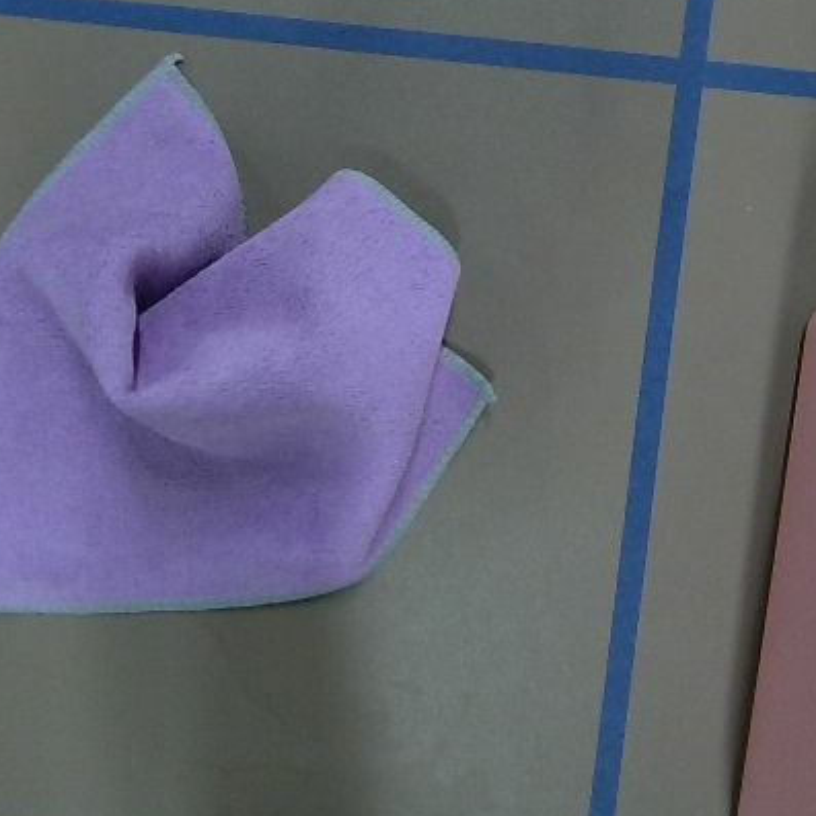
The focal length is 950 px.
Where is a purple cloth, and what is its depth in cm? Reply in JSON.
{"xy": [218, 414], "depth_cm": 30.7}
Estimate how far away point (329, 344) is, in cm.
31.3
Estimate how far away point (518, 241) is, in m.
0.364
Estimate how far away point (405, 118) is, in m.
0.363
